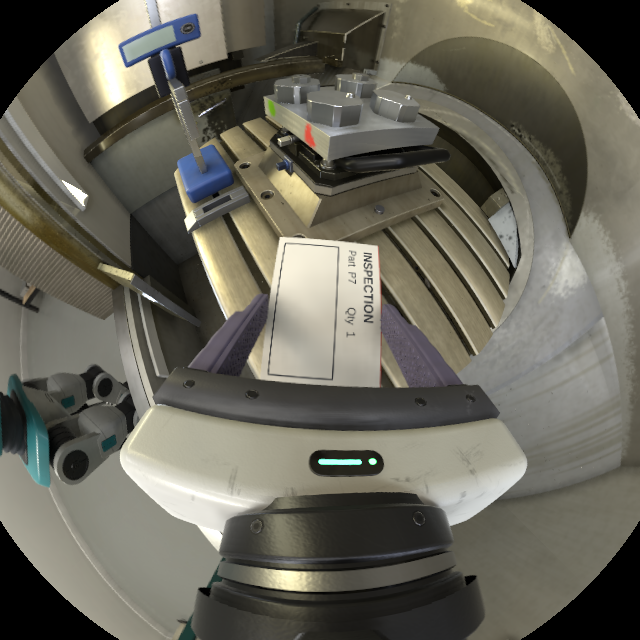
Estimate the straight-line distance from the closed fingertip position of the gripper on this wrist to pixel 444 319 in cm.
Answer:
16.8

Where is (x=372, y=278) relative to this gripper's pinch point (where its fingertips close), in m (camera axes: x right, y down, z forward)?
(0.047, -0.033, 0.012)

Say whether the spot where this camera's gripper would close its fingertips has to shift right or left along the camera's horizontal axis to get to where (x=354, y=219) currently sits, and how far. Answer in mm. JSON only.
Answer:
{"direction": "right", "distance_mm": 40}

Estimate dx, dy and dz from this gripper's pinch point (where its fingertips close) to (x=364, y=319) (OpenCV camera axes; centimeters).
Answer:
(3.6, 0.8, 0.0)

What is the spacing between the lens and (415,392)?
77mm

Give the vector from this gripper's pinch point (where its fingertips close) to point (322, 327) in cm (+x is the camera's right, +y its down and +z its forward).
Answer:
(-0.3, 1.5, -0.5)

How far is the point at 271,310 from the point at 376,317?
0.098m

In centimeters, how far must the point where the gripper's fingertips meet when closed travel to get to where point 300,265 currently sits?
5.3

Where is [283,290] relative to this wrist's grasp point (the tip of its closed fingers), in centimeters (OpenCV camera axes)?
(-3.9, -1.9, 0.3)

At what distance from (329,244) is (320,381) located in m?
0.137

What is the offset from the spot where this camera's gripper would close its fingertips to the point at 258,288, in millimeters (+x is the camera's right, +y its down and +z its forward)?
(-79, -30, 57)

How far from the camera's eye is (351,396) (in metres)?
0.074

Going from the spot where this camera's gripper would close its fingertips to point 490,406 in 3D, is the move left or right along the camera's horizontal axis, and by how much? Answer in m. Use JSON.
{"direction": "right", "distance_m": 0.062}

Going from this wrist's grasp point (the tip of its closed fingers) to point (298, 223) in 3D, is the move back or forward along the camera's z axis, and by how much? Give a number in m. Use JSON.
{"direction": "forward", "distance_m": 0.060}

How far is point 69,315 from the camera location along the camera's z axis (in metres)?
1.048

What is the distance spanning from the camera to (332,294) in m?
0.213

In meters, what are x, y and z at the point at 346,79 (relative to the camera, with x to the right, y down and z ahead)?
(0.034, -0.313, 0.175)

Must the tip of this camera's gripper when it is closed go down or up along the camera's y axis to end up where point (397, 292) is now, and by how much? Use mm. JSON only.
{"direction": "up", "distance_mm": 26}

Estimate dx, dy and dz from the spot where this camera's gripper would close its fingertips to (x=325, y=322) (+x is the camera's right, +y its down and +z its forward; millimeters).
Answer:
(0, 11, -3)

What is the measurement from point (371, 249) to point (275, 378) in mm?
161
